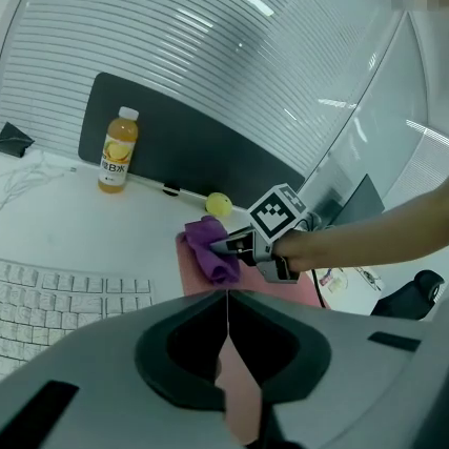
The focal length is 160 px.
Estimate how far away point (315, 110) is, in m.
0.504
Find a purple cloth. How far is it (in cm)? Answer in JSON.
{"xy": [222, 269], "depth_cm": 29.8}
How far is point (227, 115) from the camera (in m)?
0.432
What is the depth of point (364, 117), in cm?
58.1
